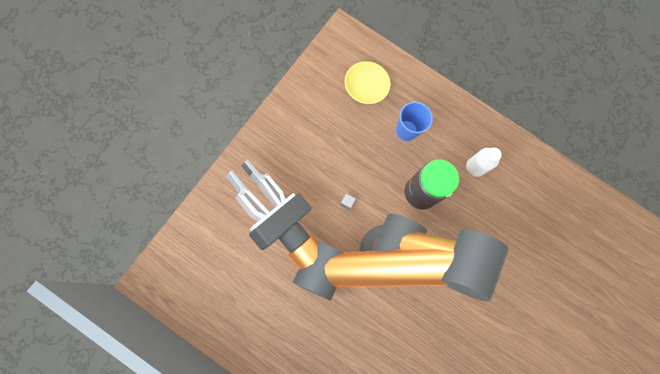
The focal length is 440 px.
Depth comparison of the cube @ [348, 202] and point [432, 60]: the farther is point [432, 60].
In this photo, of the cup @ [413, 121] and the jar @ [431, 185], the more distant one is the cup.
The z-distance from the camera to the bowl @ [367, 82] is 1.13 m.
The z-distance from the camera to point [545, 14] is 2.32 m.
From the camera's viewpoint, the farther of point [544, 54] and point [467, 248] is point [544, 54].
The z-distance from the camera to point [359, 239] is 1.04 m.
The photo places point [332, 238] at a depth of 1.03 m.
